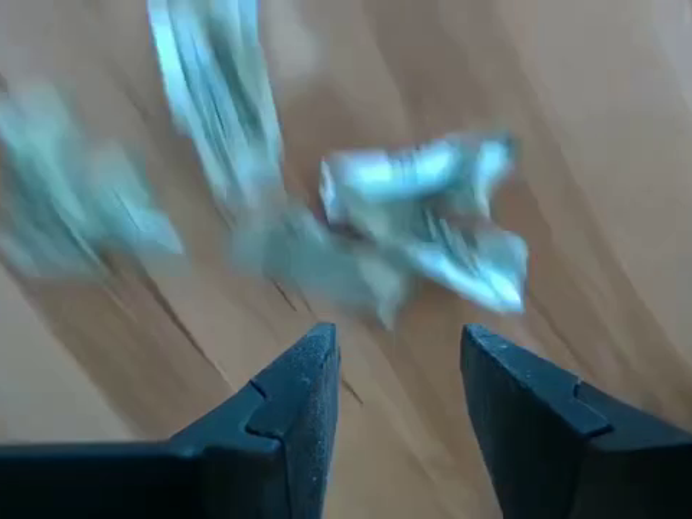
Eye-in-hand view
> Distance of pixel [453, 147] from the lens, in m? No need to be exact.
0.14 metres
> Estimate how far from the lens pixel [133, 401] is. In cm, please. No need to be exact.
17 centimetres
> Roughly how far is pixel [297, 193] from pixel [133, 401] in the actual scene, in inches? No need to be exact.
4 inches
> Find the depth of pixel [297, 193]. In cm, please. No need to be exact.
15 centimetres
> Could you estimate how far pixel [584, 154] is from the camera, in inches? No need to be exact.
6 inches
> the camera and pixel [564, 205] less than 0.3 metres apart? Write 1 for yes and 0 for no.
1
